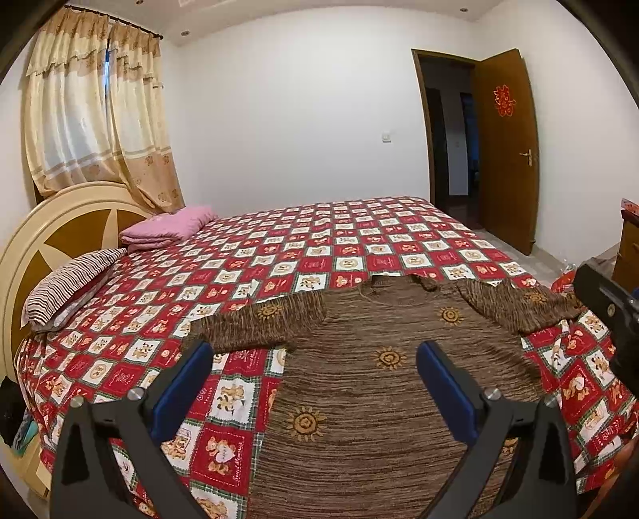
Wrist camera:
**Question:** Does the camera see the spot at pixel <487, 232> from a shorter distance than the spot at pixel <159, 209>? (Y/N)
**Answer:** N.

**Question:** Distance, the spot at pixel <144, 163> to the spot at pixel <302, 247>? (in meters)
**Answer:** About 1.56m.

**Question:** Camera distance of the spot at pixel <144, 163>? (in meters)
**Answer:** About 1.41m.

